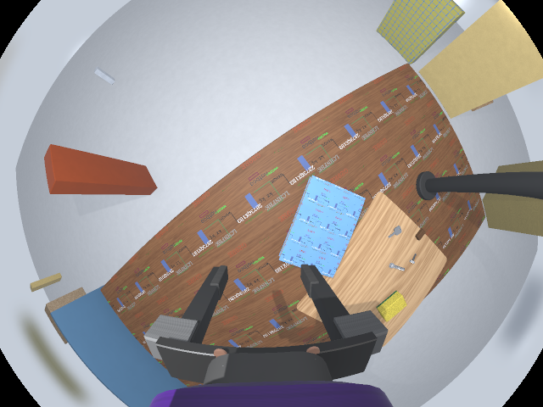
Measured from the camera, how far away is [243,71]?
1205 millimetres

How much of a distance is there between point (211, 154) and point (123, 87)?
1.317 meters

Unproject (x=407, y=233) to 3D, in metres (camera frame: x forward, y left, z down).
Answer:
(0.475, -0.413, 0.091)

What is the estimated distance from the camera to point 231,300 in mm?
493

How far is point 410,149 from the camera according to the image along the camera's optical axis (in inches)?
18.42

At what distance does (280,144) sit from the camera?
478 mm

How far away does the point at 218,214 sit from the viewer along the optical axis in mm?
487

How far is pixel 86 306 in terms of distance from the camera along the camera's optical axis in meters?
0.402

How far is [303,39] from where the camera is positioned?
1.183 m

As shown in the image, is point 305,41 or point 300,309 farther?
point 305,41

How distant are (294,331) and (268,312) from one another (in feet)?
0.368

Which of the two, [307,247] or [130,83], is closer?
[307,247]

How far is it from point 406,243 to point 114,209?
1.930m

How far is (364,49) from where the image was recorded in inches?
46.07

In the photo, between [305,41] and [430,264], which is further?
[305,41]

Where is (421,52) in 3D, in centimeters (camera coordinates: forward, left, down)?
(93.8, -132.9, -133.6)

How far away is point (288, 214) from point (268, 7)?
2083 millimetres
